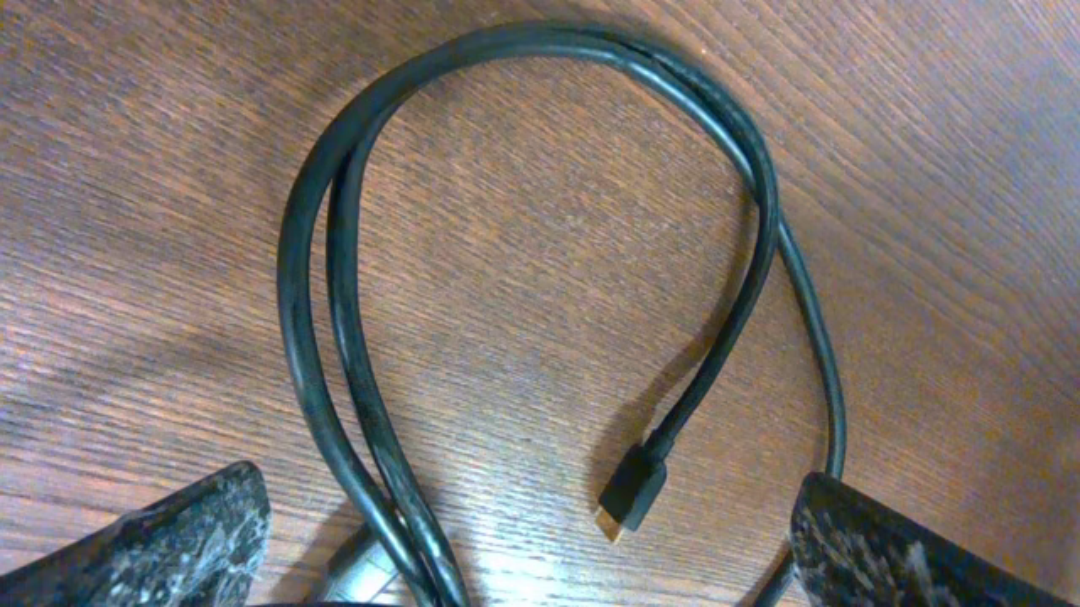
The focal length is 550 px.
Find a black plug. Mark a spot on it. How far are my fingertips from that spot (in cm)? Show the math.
Where the fingertips would meet: pixel (536, 499), depth ≈ 9.5 cm
Black plug: pixel (638, 478), depth ≈ 16.5 cm
Ahead = object depth − fingertip depth = 16.5 − 9.5 = 7.0 cm
Right of the fingertips ≈ 3.0 cm
Down from the fingertips ≈ 1.9 cm
Total distance = √(ahead² + right² + down²) = √(7.0² + 3.0² + 1.9²) = 7.8 cm
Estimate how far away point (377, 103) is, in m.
0.117
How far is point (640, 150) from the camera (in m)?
0.155
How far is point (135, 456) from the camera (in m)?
0.124
